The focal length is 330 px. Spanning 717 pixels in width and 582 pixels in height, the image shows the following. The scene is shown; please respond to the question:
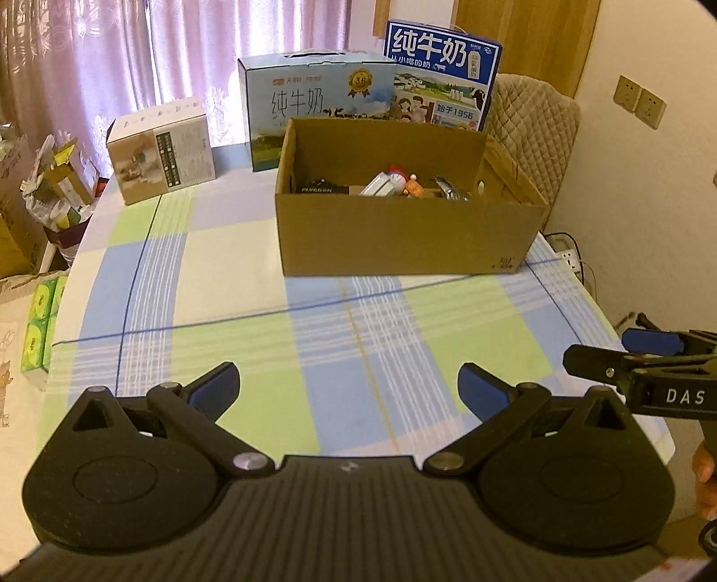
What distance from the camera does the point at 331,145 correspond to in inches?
19.71

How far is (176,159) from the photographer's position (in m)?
0.491

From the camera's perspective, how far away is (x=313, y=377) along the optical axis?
13.37 inches

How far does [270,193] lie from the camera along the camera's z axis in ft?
1.772

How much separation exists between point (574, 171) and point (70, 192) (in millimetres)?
1612

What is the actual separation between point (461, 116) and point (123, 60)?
53.72 inches

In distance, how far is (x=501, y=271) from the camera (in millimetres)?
450

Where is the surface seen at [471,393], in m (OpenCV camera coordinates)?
(0.047, 0.042, 0.120)

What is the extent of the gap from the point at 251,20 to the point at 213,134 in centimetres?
56.4

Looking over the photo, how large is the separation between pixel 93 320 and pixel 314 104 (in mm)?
491

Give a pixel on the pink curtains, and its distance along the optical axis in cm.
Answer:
(134, 58), 92.7 cm

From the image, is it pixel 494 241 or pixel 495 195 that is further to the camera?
pixel 495 195

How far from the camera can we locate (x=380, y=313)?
400mm

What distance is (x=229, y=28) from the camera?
3.354ft

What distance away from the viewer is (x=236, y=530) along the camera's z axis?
0.040 metres

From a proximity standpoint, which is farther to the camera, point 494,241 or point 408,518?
point 494,241

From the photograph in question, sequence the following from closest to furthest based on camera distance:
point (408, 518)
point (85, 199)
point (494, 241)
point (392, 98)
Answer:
point (408, 518) → point (494, 241) → point (392, 98) → point (85, 199)

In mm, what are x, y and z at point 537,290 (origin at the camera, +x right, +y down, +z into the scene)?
(280, 9, 443)
